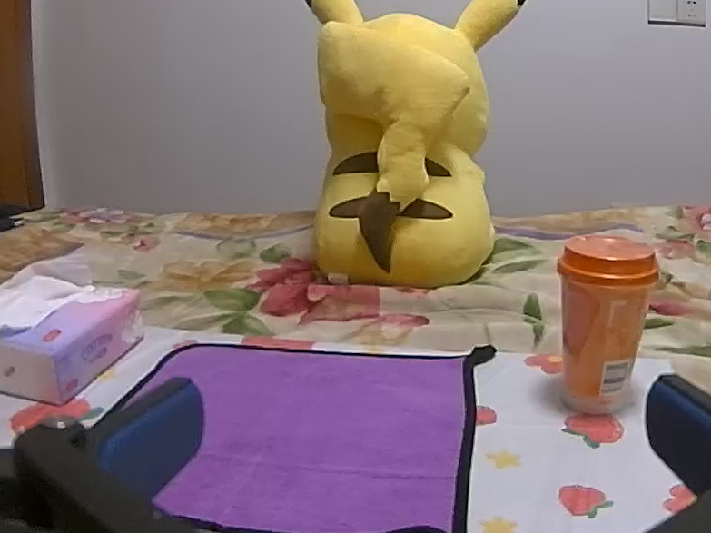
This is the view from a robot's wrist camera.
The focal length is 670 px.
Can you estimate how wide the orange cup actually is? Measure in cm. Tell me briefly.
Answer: Roughly 6.3 centimetres.
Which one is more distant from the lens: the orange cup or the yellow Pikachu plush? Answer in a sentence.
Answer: I think the yellow Pikachu plush.
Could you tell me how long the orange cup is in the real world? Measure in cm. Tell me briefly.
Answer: 14.1 centimetres or so.
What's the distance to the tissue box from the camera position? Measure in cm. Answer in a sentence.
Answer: I'd say 48.7 centimetres.
